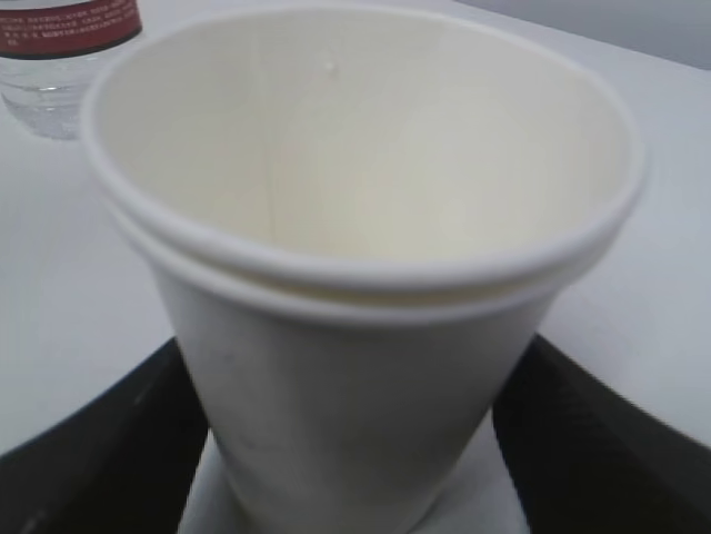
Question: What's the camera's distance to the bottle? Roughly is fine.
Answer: roughly 8 inches

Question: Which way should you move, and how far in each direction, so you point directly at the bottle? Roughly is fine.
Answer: left: 4 inches; up: 2 inches

